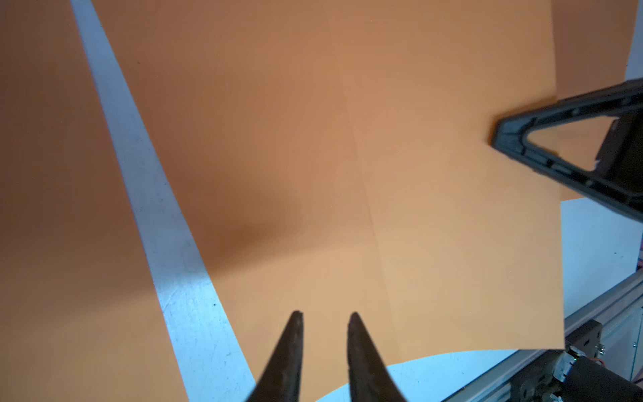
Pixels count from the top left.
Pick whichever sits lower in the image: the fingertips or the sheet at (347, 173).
the fingertips
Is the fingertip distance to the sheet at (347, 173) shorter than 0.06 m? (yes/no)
no
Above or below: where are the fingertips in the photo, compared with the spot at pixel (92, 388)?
above
